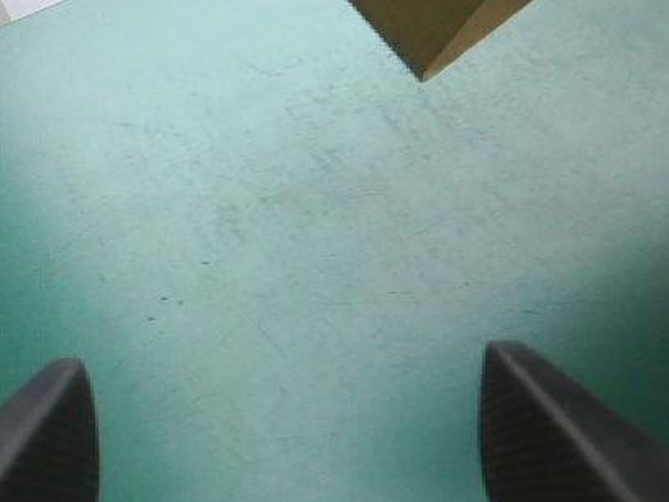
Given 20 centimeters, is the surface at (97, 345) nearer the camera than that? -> No
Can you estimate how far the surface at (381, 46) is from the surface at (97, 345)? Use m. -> Approx. 0.288 meters
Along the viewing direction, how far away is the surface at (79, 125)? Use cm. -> Approx. 55.2 centimeters
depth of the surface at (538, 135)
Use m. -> Approx. 0.455 meters
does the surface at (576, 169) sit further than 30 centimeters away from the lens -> Yes
